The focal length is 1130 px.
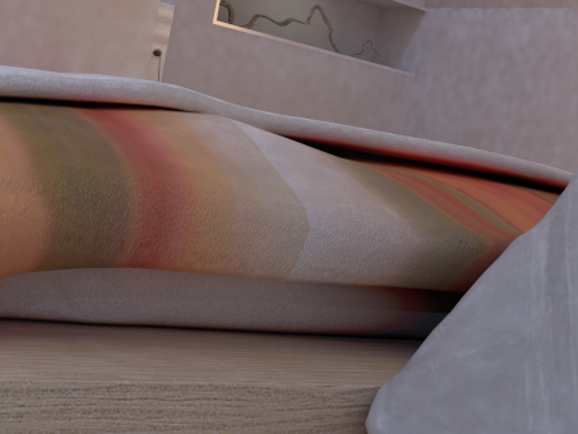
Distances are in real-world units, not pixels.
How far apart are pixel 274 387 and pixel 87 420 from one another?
11 centimetres

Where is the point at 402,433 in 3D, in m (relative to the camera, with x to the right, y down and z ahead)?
(0.06, 0.12, 0.62)

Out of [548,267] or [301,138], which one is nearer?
[548,267]

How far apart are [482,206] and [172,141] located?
27cm

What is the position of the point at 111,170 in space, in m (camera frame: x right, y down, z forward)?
(-0.10, -0.03, 0.65)

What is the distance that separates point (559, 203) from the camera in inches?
34.4

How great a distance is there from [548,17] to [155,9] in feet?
4.82

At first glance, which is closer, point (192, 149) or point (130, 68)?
point (192, 149)

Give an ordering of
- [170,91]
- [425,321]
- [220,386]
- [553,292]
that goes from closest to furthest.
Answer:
1. [220,386]
2. [553,292]
3. [170,91]
4. [425,321]

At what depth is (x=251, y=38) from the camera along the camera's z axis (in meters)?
4.21

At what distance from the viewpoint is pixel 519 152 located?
4216 mm

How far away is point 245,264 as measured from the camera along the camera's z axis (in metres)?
0.70

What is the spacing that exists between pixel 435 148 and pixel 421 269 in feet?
0.76

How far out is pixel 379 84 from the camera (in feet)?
15.1

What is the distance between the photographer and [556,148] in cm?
408

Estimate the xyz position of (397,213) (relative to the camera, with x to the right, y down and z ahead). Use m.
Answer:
(0.07, 0.00, 0.77)

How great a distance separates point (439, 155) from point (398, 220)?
9.5 inches

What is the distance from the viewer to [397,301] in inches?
32.9

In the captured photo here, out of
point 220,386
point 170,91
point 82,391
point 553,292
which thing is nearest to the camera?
point 82,391

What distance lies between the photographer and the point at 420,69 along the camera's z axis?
470 cm

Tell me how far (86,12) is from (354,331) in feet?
9.97

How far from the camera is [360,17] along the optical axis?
4.89 m

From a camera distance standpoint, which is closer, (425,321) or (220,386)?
(220,386)
